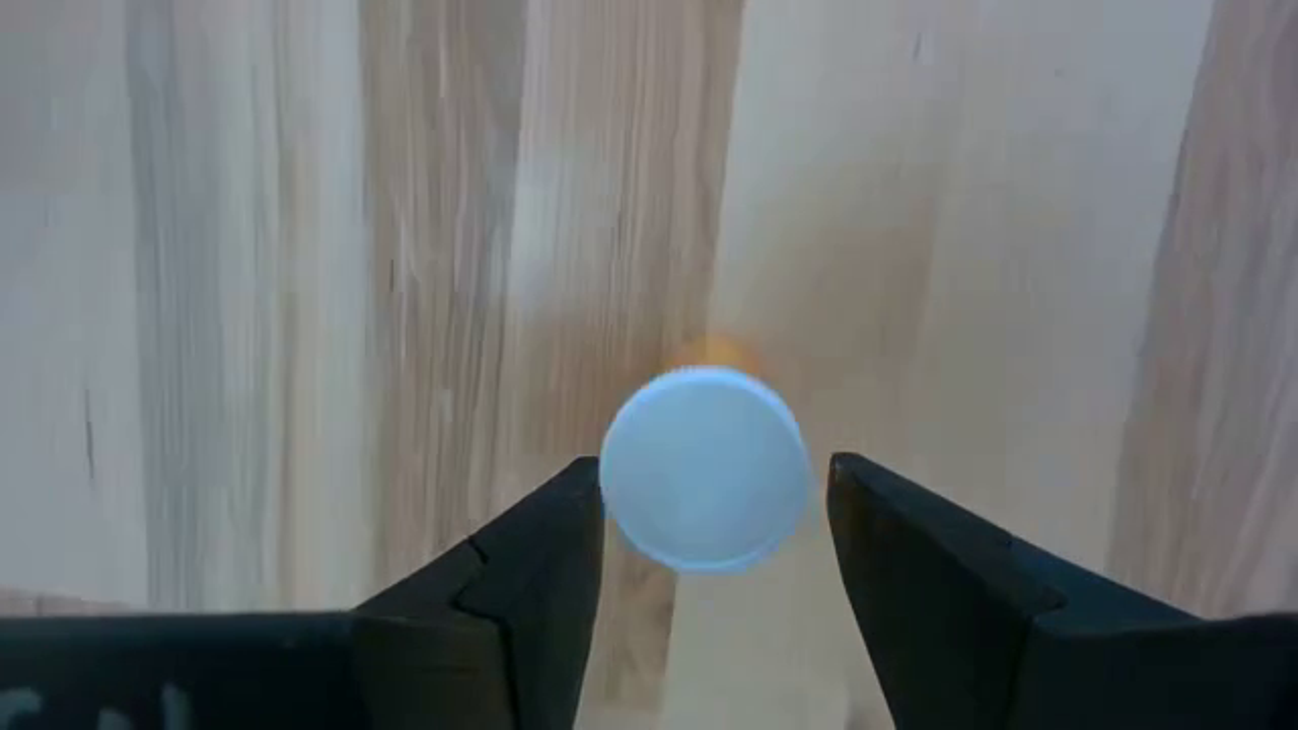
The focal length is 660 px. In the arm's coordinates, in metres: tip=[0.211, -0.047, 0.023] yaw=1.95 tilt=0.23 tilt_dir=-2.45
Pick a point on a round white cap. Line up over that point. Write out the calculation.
Round white cap: at (704, 465)
Where the gripper would land: (716, 486)
Gap right in the picture ~ -0.002 m
Gap up in the picture ~ 0.009 m
Picture right, in the arm's axes = (cos(yaw), sin(yaw)) = (cos(1.95), sin(1.95)) = (-0.370, 0.929)
Picture up, in the arm's axes = (-sin(yaw), cos(yaw)) = (-0.929, -0.370)
Move = gap right * picture right + gap up * picture up = -0.002 * (-0.370, 0.929) + 0.009 * (-0.929, -0.370) = (-0.008, -0.005) m
New position = tip + move = (0.211, -0.047) + (-0.008, -0.005) = (0.203, -0.052) m
Distance to move = sqrt((-0.008)**2 + (-0.005)**2) = 0.009 m
Lined up before the move (within 0.02 m)? 0.009 < 0.02, so yes
